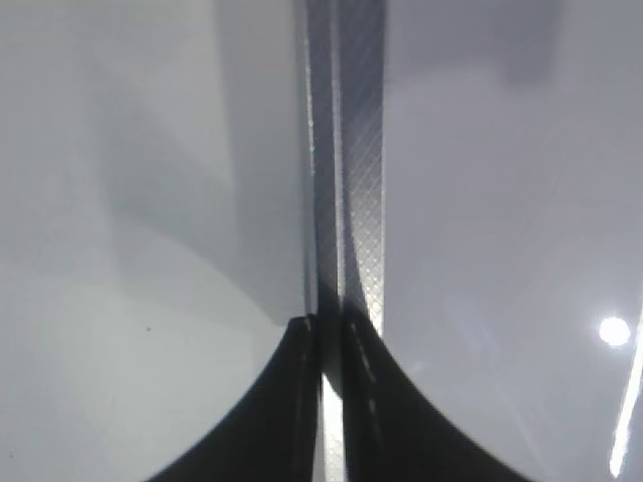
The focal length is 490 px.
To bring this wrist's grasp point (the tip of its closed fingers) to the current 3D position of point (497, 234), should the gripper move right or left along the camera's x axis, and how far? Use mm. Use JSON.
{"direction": "right", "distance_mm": 45}

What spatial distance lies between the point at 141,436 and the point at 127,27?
0.12 metres

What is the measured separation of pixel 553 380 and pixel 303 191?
0.10 meters

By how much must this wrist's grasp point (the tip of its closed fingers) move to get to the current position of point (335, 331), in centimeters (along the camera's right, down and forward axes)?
(0.1, -0.7, 1.2)

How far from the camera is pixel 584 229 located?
138 millimetres

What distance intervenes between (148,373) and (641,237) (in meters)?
0.14

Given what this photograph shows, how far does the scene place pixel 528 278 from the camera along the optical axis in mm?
141

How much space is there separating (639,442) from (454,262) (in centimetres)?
10.2

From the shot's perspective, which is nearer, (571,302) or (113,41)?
(113,41)

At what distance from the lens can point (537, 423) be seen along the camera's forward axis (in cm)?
16.1

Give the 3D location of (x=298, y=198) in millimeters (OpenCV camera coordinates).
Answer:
(-6, -7, 130)

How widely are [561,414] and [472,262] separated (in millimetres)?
66

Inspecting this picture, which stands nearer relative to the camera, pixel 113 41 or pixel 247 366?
pixel 113 41

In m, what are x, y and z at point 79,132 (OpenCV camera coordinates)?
(-0.056, -0.022, 0.116)

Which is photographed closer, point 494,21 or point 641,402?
point 494,21

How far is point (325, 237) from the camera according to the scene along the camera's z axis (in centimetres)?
12.7

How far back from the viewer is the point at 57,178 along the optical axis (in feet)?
0.39

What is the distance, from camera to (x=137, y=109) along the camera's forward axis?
116mm

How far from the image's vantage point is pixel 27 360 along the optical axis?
0.14 meters

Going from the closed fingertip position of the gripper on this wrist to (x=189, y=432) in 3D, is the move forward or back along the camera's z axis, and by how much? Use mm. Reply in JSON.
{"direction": "forward", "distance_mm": 33}

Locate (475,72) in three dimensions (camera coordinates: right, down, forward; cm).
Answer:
(3.7, -3.6, 11.9)

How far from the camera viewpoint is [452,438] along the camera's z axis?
0.07 meters

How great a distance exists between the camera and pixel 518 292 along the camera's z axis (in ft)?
0.47

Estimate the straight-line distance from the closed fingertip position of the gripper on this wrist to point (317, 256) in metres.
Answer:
0.03

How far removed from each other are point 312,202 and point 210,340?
0.168ft
